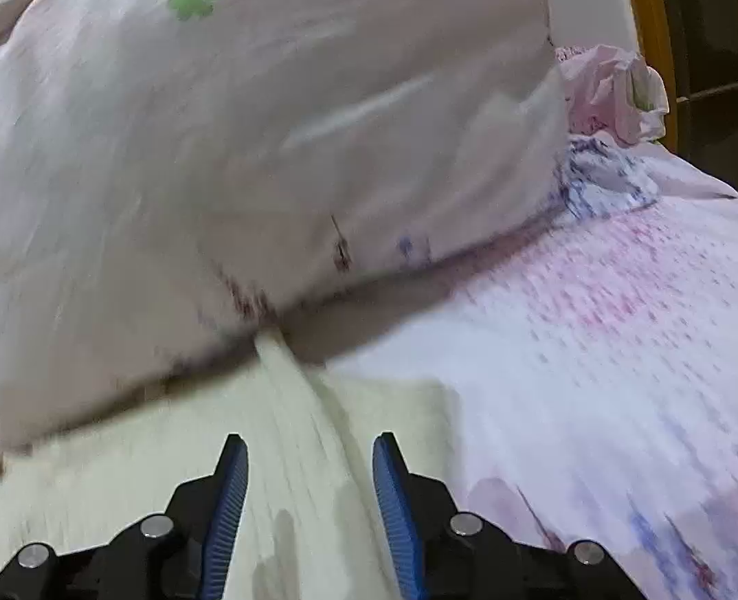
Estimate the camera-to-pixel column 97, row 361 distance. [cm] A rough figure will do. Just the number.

20

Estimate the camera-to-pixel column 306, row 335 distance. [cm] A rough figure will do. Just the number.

26

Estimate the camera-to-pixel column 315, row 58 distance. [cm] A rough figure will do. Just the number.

14

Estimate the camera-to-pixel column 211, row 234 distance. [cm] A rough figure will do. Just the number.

17

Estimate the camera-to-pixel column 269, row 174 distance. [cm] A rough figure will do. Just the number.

16

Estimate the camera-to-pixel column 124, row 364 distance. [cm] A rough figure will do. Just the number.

21

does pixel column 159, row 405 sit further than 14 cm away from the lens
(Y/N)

Y

